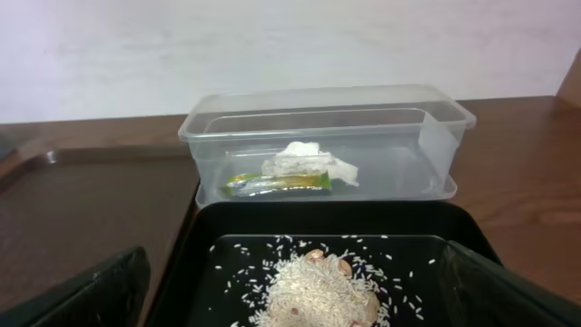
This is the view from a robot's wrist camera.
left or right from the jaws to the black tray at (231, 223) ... left
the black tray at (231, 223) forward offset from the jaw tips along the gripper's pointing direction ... 19.4 centimetres
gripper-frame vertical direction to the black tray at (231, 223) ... down
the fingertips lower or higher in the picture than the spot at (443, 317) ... higher
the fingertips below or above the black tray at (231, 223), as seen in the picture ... below
